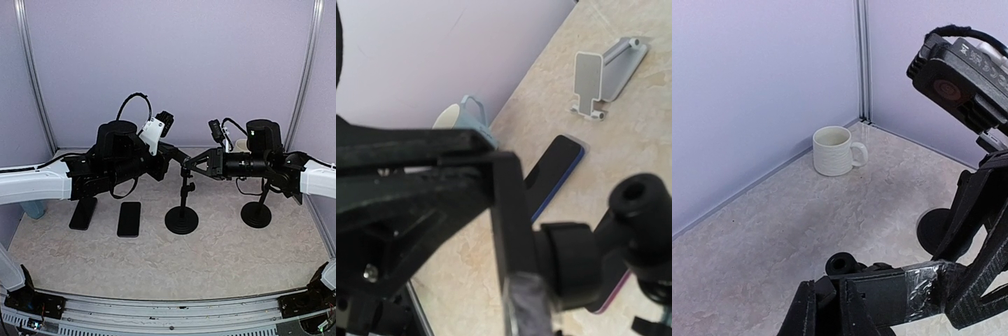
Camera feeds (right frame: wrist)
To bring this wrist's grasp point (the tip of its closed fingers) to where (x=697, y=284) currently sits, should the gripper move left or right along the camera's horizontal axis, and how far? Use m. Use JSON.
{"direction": "left", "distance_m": 0.258}

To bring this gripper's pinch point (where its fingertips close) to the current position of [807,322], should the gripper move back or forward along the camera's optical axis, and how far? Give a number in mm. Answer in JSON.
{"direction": "back", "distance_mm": 30}

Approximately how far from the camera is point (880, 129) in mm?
741

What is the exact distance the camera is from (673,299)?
0.34 metres

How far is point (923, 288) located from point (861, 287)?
3.0 cm

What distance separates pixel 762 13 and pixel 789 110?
0.834ft

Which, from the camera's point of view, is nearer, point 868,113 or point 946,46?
point 946,46

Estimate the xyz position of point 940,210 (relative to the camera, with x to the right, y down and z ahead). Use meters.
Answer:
(0.202, 0.085, 0.465)

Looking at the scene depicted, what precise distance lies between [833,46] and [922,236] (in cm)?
52.8

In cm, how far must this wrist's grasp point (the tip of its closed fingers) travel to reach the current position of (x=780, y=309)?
31.7

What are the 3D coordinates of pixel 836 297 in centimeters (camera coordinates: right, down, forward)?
(-0.1, 4.7, 8.2)

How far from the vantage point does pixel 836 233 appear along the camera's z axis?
46.0 centimetres

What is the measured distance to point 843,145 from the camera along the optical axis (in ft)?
1.80

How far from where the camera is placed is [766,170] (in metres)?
0.63

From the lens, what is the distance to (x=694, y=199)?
49.6 cm

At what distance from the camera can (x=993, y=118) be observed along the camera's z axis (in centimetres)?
9.9

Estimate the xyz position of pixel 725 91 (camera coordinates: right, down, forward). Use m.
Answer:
(-0.237, -0.161, 0.462)

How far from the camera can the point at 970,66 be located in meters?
0.09

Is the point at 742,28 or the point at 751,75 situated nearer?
the point at 742,28

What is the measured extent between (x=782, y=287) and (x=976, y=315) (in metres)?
0.36

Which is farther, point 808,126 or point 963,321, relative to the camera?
point 808,126

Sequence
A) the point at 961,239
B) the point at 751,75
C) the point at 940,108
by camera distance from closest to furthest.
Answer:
the point at 961,239 → the point at 751,75 → the point at 940,108

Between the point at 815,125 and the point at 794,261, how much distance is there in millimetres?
410

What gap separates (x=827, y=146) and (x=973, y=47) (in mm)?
453

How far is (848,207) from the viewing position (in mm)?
510

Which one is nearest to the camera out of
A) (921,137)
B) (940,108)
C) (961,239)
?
(961,239)

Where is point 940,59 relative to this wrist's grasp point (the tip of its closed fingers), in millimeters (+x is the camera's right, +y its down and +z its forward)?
(50, -98, 2)
